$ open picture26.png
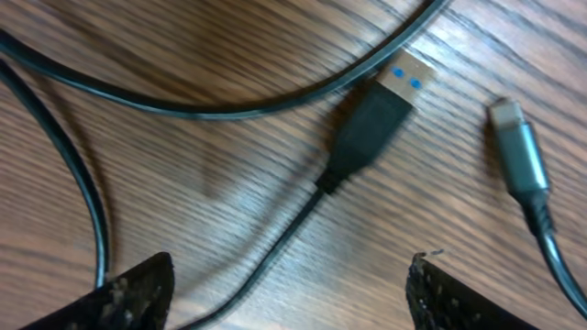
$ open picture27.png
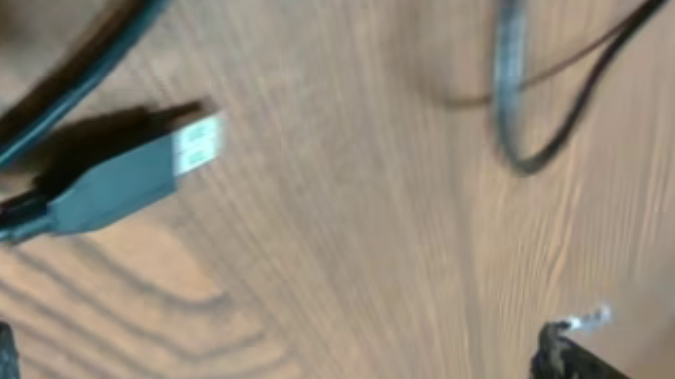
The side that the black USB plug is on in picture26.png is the right.
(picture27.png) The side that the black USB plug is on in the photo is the left.
